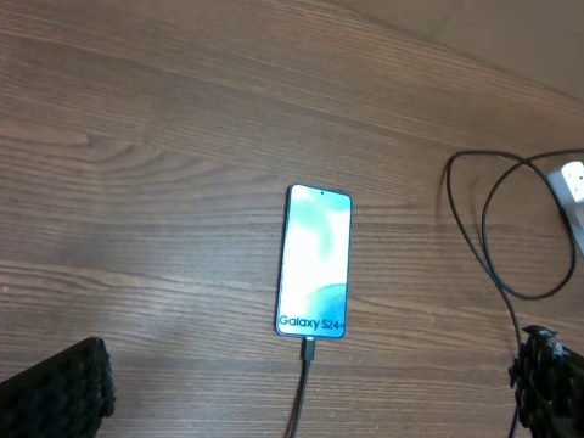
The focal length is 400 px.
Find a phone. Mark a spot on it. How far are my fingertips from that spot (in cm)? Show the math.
Where the fingertips would meet: at (297, 359), depth ≈ 9.5 cm
Phone: at (318, 224), depth ≈ 42.9 cm
Forward = object depth - fingertip depth = 42.9 - 9.5 = 33.4 cm
Right of the fingertips ≈ 1.9 cm
Down from the fingertips ≈ -2.8 cm
Total distance = sqrt(forward^2 + right^2 + down^2) = sqrt(33.4^2 + 1.9^2 + (-2.8)^2) = 33.6 cm
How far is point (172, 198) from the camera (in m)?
0.385
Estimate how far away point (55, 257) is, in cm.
33.7
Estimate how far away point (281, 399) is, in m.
0.381
